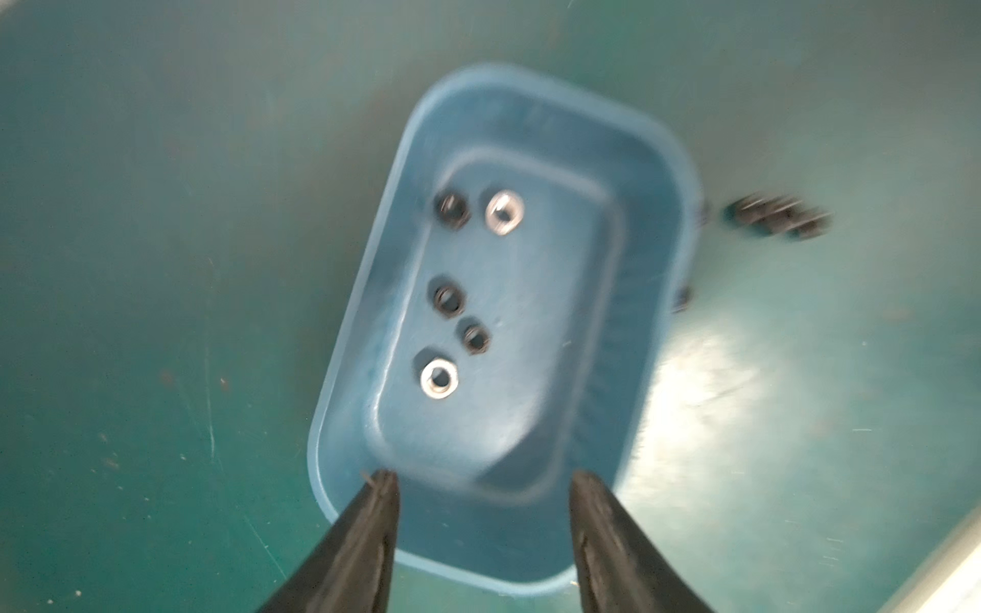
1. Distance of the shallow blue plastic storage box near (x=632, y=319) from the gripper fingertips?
148 mm.
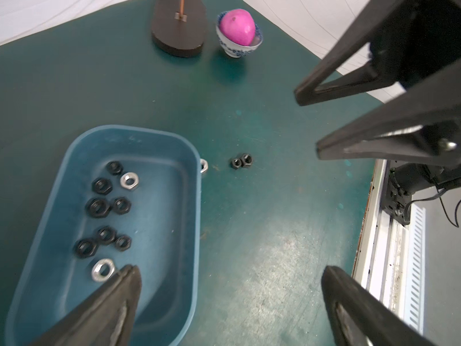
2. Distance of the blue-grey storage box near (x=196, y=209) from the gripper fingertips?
160 mm.
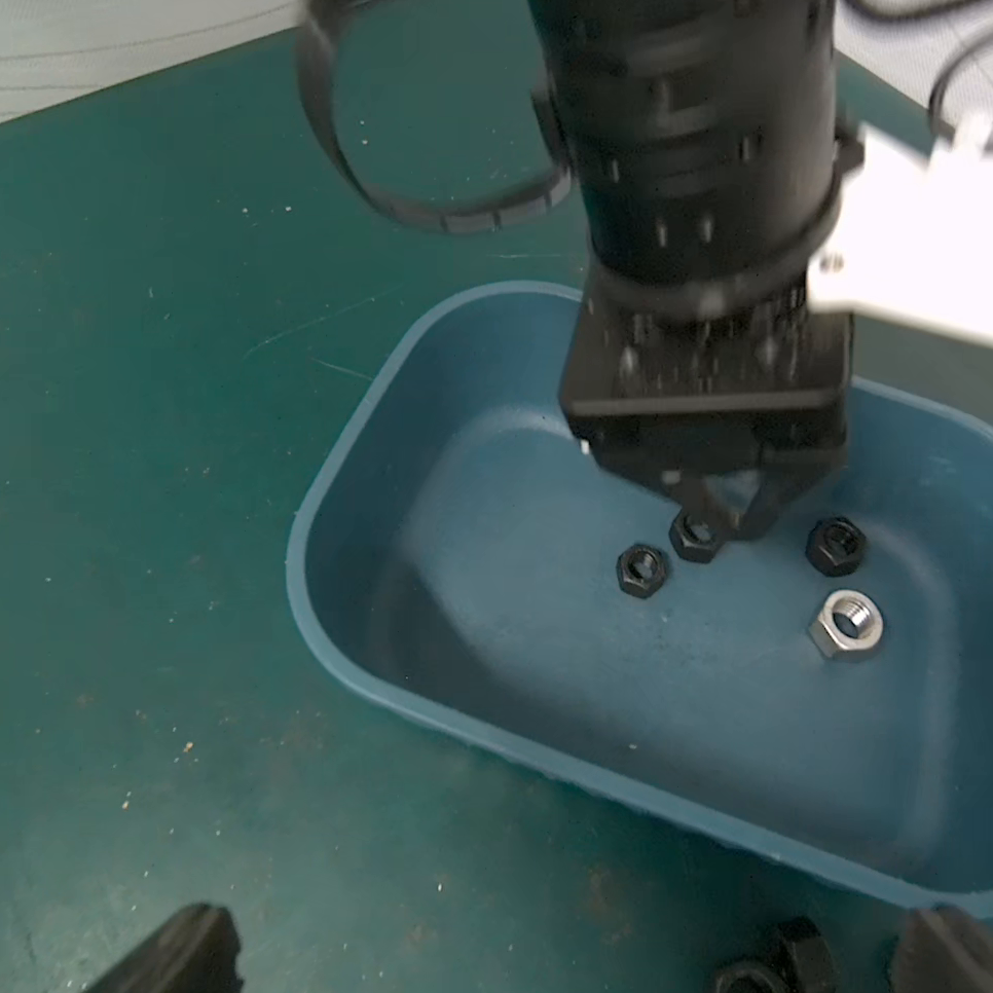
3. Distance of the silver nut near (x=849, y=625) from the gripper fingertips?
222 mm.
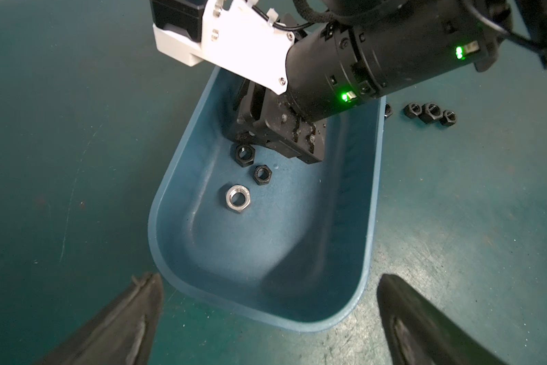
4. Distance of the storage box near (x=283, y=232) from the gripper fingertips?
134 mm.
